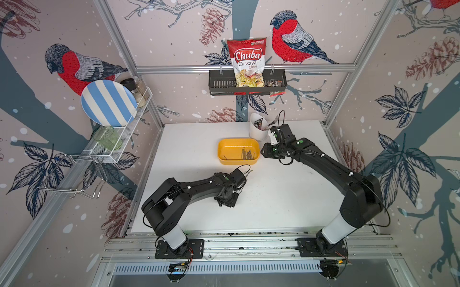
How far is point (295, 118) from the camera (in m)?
1.264
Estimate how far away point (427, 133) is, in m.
0.613
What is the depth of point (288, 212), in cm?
85.1
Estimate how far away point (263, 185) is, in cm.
94.0
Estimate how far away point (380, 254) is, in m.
0.732
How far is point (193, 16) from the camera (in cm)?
79.1
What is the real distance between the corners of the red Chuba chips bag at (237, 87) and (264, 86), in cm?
14.0
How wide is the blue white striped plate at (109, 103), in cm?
19.9
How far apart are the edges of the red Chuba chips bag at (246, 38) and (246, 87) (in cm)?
21.8
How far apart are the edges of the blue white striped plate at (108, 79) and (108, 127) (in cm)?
20.9
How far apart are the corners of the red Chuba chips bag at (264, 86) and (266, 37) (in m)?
0.218
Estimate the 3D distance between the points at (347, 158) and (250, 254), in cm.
79.5
